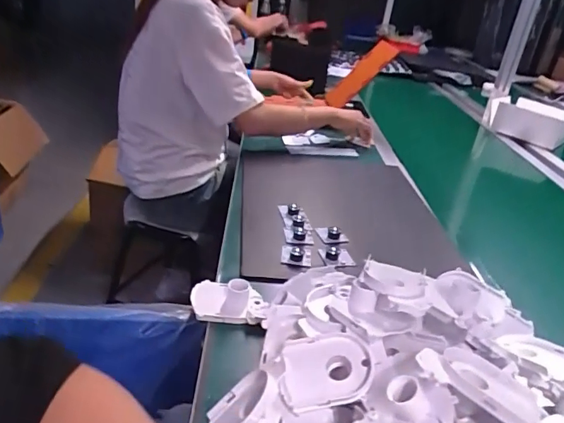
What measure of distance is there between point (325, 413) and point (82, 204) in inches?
58.83

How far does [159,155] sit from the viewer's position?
3.728 feet

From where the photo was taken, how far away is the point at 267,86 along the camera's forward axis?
4.431 feet

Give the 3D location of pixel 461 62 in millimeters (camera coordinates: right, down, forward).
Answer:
(901, -749, 2395)

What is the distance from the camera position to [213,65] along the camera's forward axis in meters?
0.950

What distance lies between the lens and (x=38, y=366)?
29.1 cm

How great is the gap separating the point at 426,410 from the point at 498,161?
1.216 metres

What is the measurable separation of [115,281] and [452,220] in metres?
1.177

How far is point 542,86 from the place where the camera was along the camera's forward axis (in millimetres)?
1920

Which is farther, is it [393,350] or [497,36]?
[497,36]

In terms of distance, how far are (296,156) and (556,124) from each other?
754mm

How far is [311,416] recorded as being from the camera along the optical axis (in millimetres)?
419

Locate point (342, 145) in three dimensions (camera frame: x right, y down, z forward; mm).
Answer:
(150, -165, 1190)

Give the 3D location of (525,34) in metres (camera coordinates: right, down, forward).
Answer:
(0.694, -0.504, 1.358)

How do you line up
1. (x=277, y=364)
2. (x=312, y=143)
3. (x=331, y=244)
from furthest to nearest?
(x=312, y=143), (x=331, y=244), (x=277, y=364)

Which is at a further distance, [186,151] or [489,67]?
[489,67]

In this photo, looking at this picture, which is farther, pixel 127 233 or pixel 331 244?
pixel 127 233

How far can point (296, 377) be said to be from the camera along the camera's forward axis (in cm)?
44.5

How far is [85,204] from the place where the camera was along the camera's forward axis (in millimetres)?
1681

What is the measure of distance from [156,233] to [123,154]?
9.62 inches

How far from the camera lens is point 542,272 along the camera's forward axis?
1379 millimetres

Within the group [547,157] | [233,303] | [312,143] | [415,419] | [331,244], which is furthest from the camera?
[547,157]

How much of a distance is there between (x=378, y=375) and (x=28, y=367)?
0.285 metres
